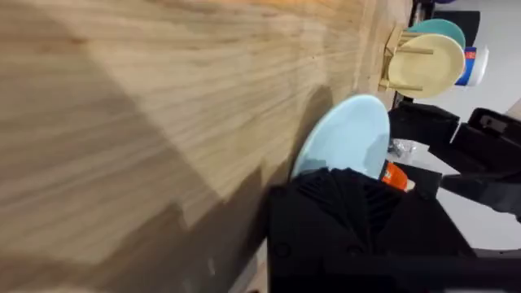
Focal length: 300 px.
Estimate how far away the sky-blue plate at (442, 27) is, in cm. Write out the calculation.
Physical span ≈ 8.4 cm
Edge pixels: (418, 23), (465, 38)
Apparent span = √((465 - 418)² + (38 - 23)²) = 49 px
Distance = focal length · physical span / apparent span = 300 · 8.4 / 49 = 51.4 cm
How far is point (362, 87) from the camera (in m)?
0.384
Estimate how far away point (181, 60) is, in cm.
7.8
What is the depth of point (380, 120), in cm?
21.2
